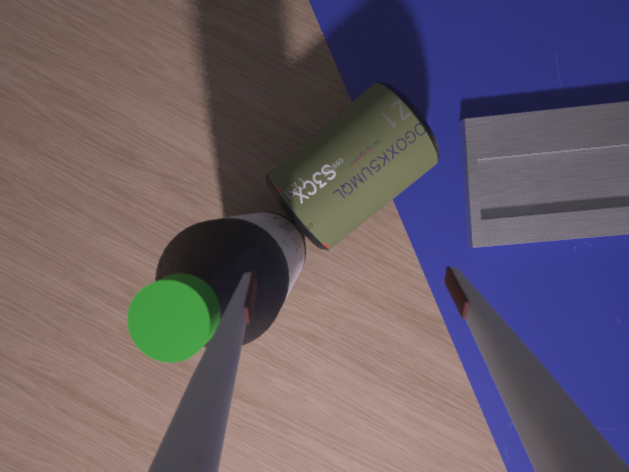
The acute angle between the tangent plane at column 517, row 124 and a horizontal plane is 0°.
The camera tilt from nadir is 6°.
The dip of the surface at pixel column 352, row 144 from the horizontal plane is 17°.
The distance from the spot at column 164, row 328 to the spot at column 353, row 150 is 17 centimetres.
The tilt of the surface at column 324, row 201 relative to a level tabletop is 11°.
